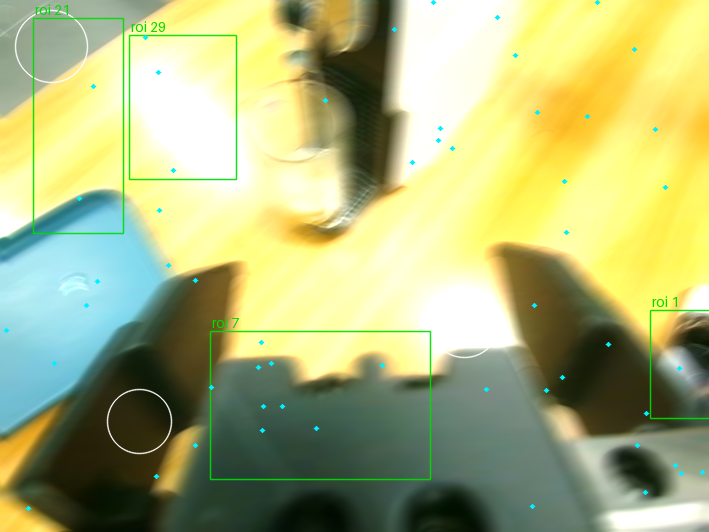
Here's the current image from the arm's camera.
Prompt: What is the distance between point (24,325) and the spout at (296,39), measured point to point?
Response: Best guess: 12.6 in.

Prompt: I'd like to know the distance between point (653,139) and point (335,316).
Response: Somewhere around 15.9 in.

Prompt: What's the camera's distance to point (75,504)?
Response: I'd say 2.1 in.

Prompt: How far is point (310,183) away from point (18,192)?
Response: I'd say 12.9 in.

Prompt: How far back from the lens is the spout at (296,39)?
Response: It's roughly 7.2 in from the lens.

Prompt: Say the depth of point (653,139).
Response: Roughly 14.1 in.

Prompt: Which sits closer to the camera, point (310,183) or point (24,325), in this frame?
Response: Point (310,183), I think.

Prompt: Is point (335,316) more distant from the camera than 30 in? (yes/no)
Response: no

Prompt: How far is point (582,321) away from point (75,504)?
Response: Roughly 4.1 in in a straight line.

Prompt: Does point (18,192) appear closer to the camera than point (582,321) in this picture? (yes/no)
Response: no

